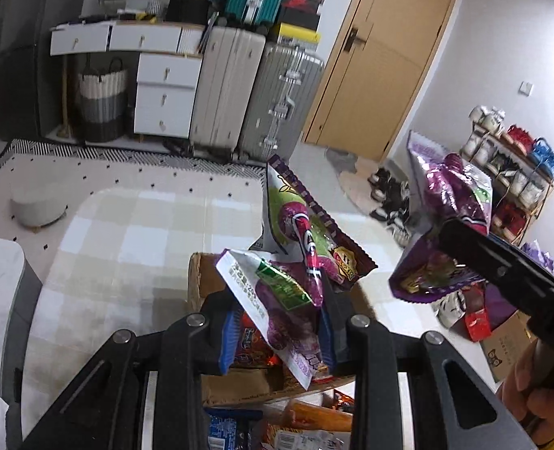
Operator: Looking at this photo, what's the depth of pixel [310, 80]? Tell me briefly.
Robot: Around 143.5 cm.
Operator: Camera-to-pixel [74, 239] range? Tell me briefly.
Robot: About 37.4 cm.
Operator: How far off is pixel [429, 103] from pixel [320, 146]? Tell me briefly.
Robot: Approximately 154.6 cm.
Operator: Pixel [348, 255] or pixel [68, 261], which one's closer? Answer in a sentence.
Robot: Pixel [348, 255] is closest.
